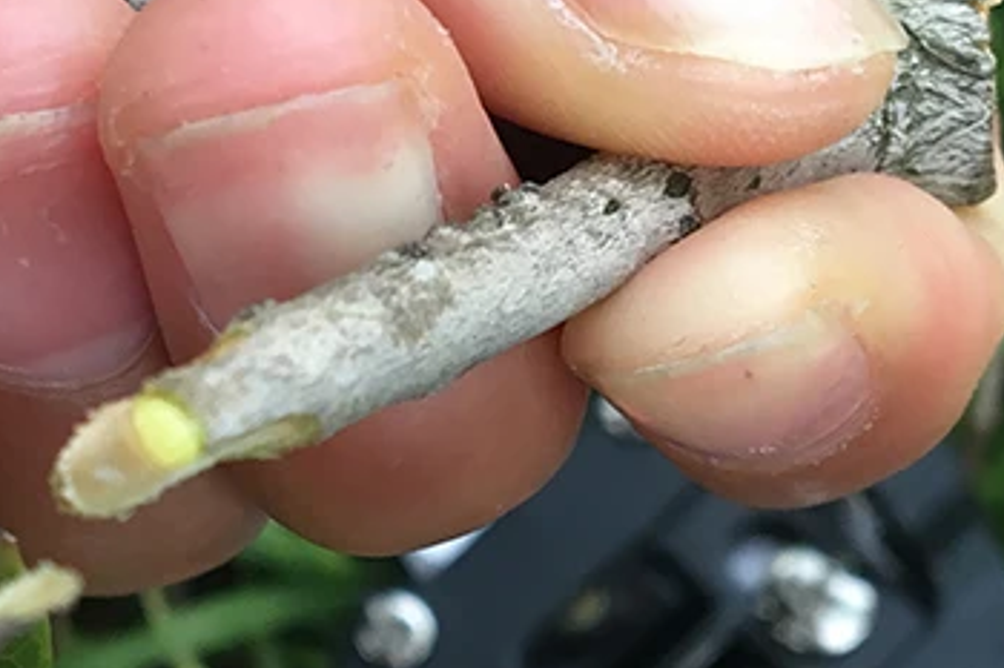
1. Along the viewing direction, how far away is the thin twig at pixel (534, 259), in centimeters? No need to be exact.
Approx. 19 centimeters.
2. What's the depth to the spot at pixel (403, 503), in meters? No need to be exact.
Approx. 0.23 meters.
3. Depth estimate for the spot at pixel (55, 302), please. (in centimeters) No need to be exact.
Approx. 21 centimeters.
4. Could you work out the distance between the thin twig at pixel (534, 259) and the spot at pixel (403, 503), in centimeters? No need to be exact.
Approx. 4 centimeters.
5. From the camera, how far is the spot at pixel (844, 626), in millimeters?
Approx. 277 millimeters.
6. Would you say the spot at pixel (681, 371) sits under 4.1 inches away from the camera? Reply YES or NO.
NO.
